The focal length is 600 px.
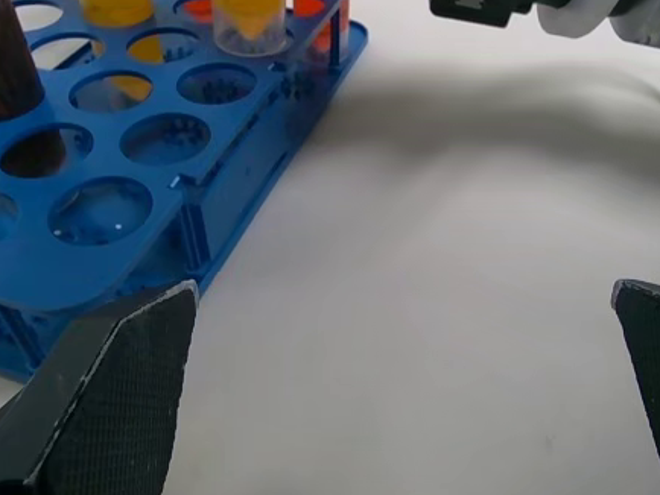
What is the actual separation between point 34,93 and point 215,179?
2.75 inches

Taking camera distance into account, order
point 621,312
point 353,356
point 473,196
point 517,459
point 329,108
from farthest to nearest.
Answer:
point 329,108 > point 473,196 > point 353,356 > point 517,459 > point 621,312

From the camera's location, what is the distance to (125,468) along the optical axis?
7.3 cm

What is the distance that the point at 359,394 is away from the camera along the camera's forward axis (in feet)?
0.590

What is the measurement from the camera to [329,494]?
0.521ft

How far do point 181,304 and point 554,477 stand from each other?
4.60 inches

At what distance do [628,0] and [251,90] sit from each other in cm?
13.9

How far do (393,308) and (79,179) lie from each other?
108 mm

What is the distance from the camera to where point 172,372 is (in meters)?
0.091

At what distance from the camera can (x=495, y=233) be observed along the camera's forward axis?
8.91 inches

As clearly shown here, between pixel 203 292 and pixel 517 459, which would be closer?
pixel 517 459

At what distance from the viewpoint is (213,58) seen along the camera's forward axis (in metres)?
0.233

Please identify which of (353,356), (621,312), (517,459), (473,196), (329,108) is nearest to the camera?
(621,312)

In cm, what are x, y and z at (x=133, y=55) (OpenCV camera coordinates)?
(-7.9, -7.7, 24.3)

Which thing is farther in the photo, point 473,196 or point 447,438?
point 473,196

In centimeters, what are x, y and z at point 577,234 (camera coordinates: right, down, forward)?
(9.4, -0.5, 22.5)

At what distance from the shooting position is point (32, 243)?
0.165m

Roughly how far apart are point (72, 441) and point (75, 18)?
236 mm

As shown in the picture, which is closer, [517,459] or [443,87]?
[517,459]

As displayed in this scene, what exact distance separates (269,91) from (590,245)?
13.3cm

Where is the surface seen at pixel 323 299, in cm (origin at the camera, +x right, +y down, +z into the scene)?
(-0.2, 1.8, 20.6)

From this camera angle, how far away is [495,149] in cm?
26.1

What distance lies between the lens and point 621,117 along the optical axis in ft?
0.907
